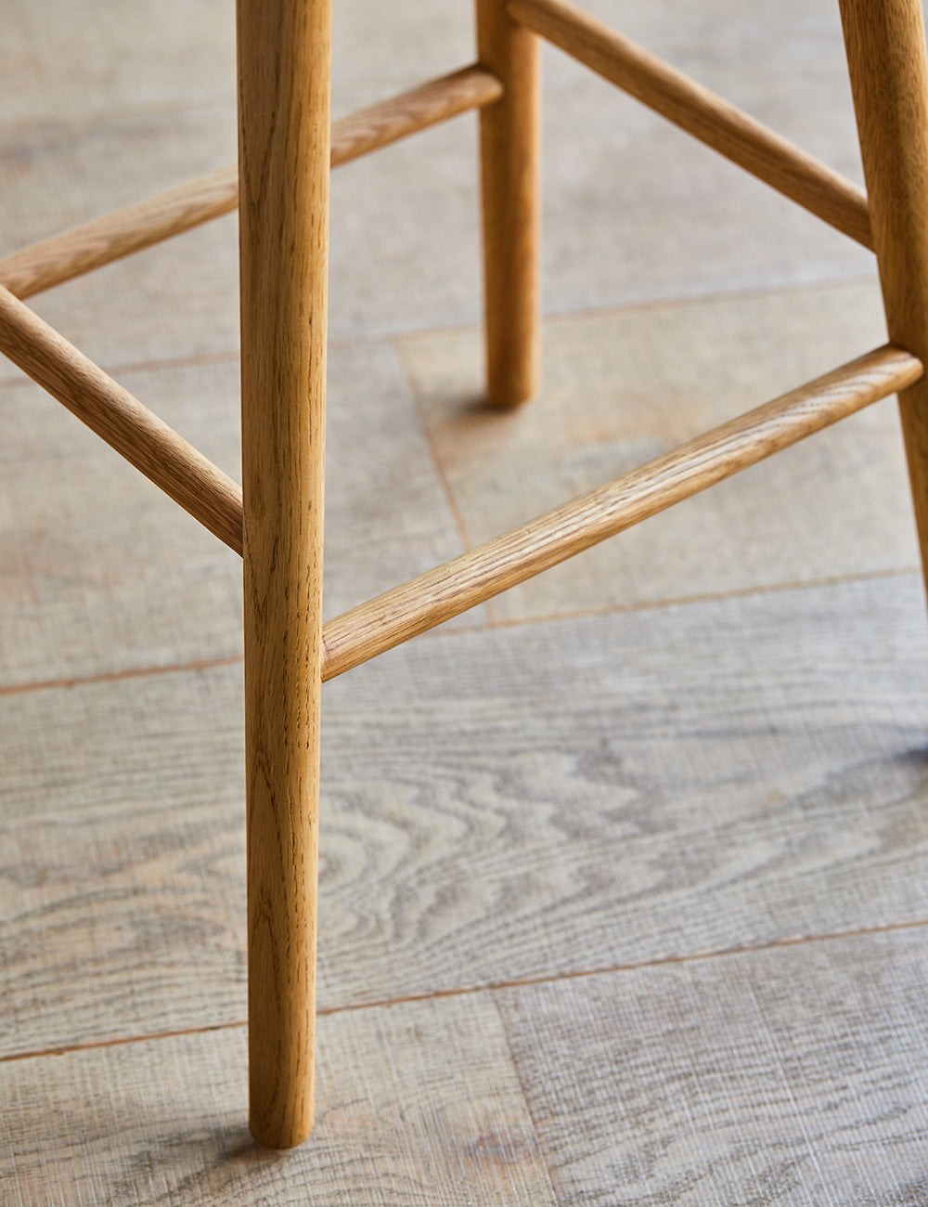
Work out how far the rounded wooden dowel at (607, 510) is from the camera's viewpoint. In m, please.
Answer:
It's about 1.023 meters away.
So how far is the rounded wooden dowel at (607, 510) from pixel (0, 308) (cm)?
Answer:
Roughly 30.8 centimeters.
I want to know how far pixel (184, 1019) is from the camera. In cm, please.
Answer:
About 109.7 centimeters from the camera.
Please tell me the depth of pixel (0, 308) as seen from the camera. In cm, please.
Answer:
Estimated at 106.2 centimeters.
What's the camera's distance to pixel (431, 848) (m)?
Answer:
The camera is 1.168 meters from pixel (431, 848).
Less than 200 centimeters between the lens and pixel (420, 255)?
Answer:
Yep.
